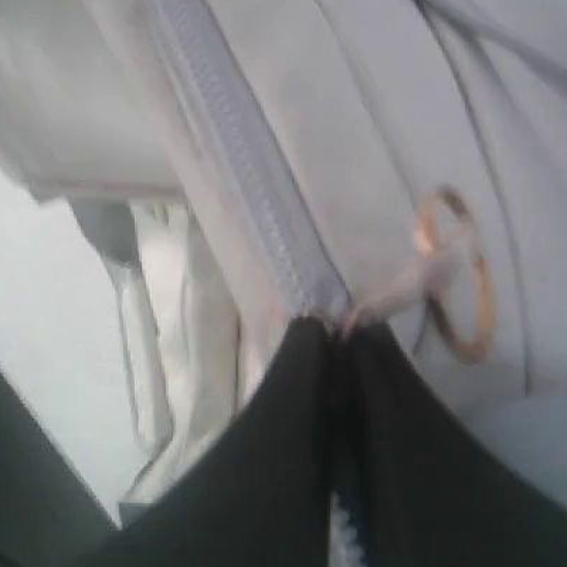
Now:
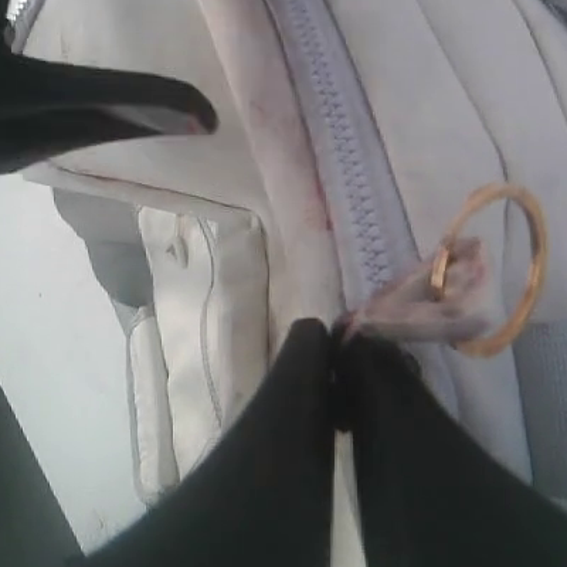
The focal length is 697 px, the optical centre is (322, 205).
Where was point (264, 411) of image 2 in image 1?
on the gripper
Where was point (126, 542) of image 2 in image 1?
on the gripper
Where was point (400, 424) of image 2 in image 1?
on the gripper
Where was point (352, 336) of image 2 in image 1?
on the gripper
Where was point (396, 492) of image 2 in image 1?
on the gripper
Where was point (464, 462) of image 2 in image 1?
on the gripper
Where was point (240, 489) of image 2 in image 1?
on the gripper
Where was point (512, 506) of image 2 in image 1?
on the gripper
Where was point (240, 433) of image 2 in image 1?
on the gripper
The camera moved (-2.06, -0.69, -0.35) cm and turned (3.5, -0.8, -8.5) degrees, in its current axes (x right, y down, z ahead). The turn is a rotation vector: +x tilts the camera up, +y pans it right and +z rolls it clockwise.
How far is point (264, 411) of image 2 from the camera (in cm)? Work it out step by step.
In image 1: it moves with the camera, so can't triangulate
Depth by eye ≈ 8.8 cm
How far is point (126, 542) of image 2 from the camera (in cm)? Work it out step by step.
In image 1: it moves with the camera, so can't triangulate
Depth by eye ≈ 6.2 cm
